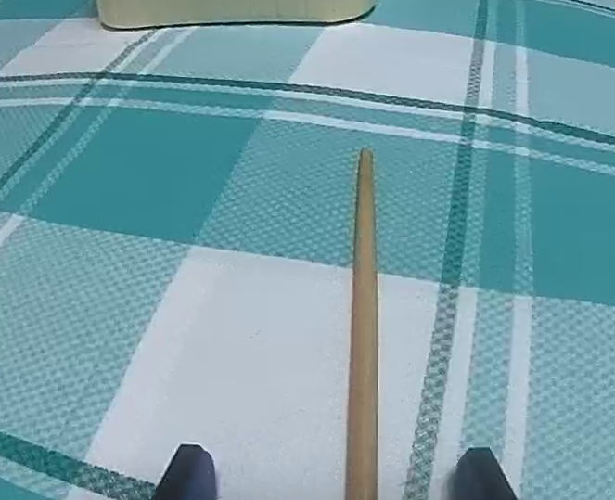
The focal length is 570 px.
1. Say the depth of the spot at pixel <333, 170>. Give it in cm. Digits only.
20.2
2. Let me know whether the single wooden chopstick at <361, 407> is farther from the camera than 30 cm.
no
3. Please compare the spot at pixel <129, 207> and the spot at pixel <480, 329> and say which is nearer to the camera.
spot at pixel <480, 329>
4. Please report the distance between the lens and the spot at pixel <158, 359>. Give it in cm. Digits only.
14.9
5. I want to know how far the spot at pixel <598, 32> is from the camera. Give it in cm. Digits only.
29.2
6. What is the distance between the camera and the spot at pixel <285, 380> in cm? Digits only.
14.4
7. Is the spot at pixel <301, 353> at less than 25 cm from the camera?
yes
